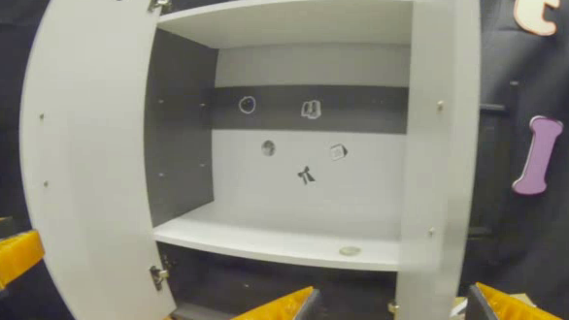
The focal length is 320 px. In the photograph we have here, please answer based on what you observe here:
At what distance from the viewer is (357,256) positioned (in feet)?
1.57

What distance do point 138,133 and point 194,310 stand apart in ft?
1.53

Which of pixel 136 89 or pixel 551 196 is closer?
pixel 136 89

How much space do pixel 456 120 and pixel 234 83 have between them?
669mm

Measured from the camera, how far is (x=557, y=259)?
2.424ft

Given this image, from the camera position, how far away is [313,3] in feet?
1.46

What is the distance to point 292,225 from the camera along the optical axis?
0.64 m

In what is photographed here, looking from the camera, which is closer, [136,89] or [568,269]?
[136,89]

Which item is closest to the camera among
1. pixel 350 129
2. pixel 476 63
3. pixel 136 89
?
pixel 476 63

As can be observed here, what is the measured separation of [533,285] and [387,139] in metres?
0.91

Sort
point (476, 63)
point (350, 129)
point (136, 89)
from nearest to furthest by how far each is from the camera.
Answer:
point (476, 63) → point (136, 89) → point (350, 129)

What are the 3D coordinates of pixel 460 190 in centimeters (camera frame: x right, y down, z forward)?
(10.1, 2.0, 15.8)

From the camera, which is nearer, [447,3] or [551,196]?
[447,3]

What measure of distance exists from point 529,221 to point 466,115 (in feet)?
3.22

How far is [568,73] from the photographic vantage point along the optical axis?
660 millimetres

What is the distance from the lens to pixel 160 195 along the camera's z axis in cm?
62.3

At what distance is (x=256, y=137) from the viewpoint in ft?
2.46

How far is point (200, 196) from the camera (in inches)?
30.18

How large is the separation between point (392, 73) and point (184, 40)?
1.555ft

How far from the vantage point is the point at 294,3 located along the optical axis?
447mm

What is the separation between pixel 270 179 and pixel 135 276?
41.0cm

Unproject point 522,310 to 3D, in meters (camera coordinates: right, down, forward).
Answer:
(0.089, 0.070, 0.082)

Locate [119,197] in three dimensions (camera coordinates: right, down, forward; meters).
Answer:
(-0.310, 0.069, 0.507)
